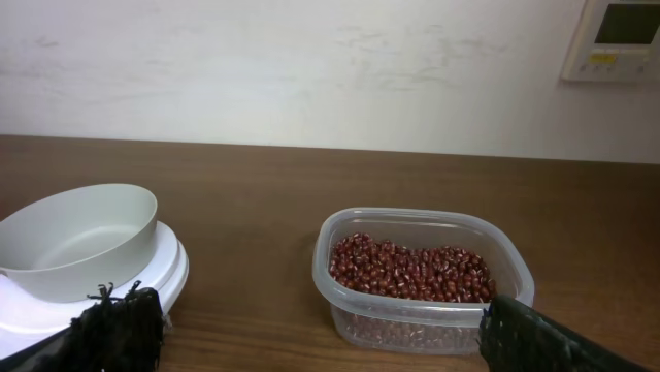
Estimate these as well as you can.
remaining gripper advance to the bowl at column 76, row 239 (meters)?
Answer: 0.193 m
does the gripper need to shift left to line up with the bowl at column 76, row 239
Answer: yes
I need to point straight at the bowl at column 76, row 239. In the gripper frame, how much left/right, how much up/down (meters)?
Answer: left 0.240 m, down 0.107 m
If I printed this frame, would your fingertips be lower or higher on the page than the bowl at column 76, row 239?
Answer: lower
